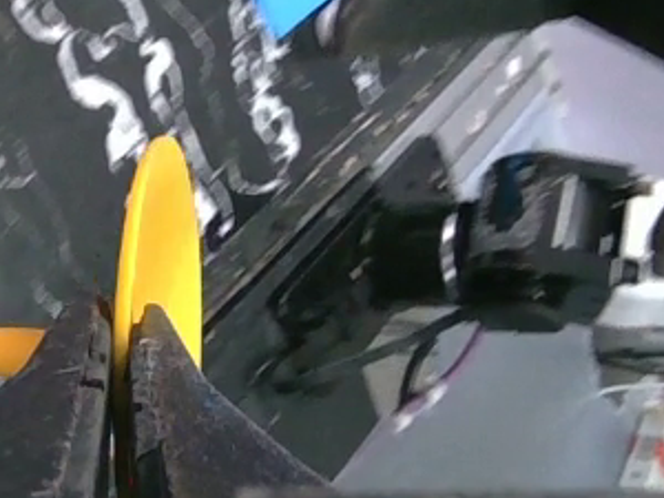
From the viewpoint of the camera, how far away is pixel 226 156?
1.633 feet

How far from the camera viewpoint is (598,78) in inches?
31.17

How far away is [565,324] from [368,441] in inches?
5.66

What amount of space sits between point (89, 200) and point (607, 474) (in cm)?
60.5

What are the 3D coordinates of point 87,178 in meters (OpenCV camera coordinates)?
(-0.110, -0.032, 0.419)

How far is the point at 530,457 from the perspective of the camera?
0.76 m

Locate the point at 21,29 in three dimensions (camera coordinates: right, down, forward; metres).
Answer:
(-0.133, -0.094, 0.391)

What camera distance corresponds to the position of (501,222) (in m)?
0.51

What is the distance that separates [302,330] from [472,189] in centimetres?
22.1

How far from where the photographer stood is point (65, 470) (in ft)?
0.27

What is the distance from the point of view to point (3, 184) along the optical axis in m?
0.38

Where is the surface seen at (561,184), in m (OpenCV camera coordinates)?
(0.110, -0.033, 0.507)

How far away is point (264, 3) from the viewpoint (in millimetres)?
522

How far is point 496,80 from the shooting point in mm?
740

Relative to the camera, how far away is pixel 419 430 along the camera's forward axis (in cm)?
63.9

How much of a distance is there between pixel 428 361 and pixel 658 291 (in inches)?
7.20
